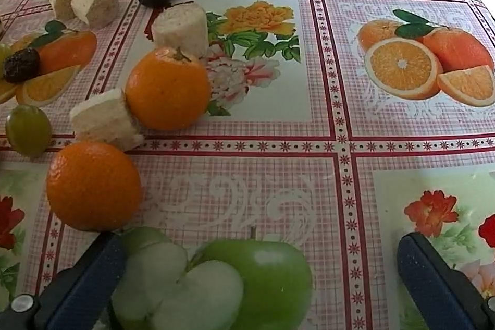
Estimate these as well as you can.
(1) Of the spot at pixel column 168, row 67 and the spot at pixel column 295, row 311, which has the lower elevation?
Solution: the spot at pixel column 295, row 311
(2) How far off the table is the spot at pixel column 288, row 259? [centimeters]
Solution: 0.0 cm
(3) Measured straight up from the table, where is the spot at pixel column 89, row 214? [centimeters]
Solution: 2.4 cm
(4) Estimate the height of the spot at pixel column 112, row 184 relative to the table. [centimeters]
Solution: 2.8 cm
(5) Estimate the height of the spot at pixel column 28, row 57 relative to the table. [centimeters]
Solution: 1.5 cm
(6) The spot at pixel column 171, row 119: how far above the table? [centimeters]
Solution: 1.6 cm
